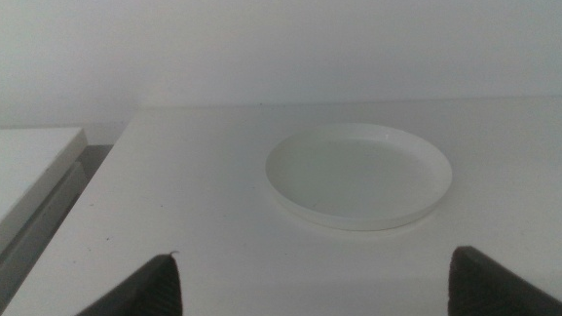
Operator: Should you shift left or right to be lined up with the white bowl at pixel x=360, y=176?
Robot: Right
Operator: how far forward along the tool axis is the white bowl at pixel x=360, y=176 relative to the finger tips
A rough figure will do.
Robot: Approximately 13 in
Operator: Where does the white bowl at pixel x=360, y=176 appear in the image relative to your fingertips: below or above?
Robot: Above
